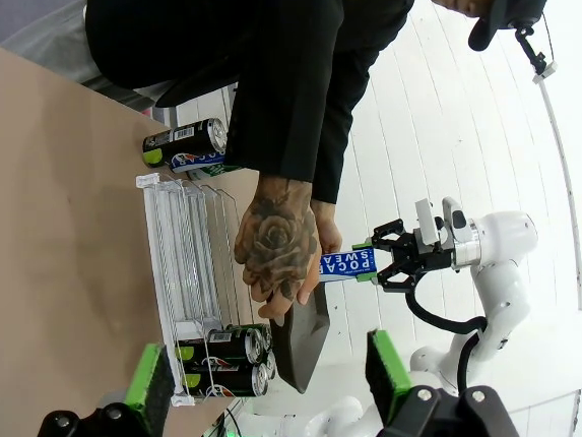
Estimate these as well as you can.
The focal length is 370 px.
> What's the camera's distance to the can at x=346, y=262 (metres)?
I'd estimate 0.648m.
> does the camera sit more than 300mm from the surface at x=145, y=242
yep
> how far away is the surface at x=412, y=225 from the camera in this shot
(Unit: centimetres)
Somewhere near 203.6cm.
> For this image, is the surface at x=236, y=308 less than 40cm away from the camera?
nope
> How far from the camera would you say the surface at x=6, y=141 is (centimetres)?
Approximately 30.3cm.
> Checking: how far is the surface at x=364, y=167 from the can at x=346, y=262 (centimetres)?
I get 155.3cm.
